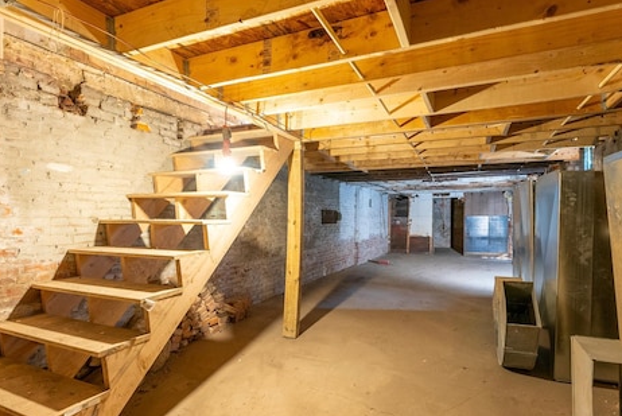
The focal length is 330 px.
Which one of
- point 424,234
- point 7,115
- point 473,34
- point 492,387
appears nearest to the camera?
point 473,34

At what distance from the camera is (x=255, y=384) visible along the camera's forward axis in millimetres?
2453

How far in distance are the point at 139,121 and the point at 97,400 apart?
2.04 m

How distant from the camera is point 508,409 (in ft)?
7.02

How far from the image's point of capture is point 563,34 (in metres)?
1.66

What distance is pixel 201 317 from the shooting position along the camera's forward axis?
3.28 meters

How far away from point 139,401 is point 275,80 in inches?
96.7

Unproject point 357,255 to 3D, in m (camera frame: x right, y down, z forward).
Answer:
(1.18, 1.21, 8.19)

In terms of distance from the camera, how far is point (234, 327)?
3.56 meters

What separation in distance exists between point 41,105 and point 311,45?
1743mm

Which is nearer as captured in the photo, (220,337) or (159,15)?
(159,15)

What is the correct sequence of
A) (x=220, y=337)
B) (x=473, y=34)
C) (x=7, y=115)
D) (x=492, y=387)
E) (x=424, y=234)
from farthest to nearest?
1. (x=424, y=234)
2. (x=220, y=337)
3. (x=492, y=387)
4. (x=7, y=115)
5. (x=473, y=34)

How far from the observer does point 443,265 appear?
8.10 meters

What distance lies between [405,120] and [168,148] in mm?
2221

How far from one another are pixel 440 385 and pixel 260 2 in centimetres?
276

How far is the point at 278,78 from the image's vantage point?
2.49 m

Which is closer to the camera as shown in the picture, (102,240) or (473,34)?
(473,34)

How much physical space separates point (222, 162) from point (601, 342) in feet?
9.09

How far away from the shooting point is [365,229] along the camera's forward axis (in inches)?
346

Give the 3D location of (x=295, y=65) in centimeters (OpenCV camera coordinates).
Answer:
(-9, -83, 197)

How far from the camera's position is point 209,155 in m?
2.76

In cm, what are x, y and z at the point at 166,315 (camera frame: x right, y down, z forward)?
(-78, 59, 177)

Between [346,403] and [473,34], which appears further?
[346,403]
